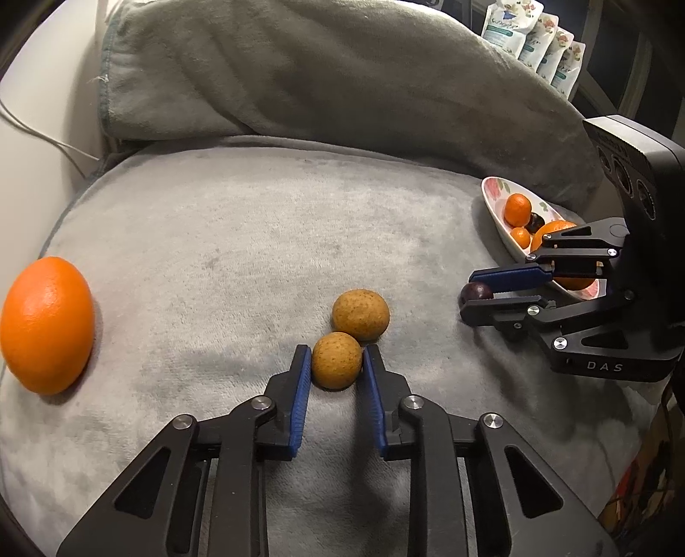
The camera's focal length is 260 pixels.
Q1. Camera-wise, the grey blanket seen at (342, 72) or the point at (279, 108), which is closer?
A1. grey blanket seen at (342, 72)

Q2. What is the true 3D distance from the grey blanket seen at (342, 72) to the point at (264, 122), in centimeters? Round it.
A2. 10

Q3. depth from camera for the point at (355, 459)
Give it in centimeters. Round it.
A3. 10

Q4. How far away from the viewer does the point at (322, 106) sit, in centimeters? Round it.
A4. 23

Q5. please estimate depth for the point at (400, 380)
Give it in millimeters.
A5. 94

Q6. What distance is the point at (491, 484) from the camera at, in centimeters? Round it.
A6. 4

